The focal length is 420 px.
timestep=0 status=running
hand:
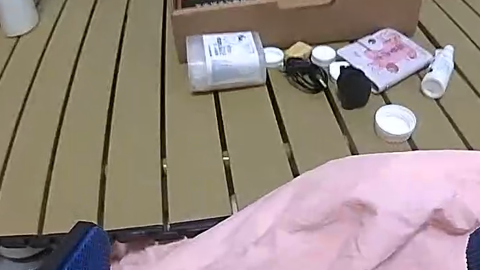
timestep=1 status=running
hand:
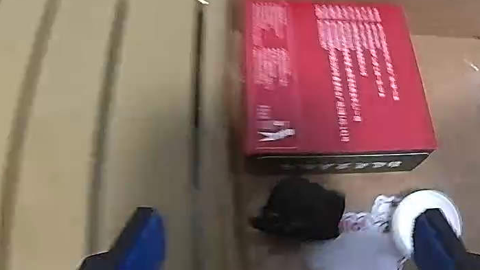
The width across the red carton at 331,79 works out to 104 mm.
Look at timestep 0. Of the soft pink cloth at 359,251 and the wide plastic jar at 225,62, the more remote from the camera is the wide plastic jar.
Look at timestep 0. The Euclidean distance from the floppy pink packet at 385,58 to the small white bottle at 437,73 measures 64 mm.
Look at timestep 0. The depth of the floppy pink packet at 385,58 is 476 mm.
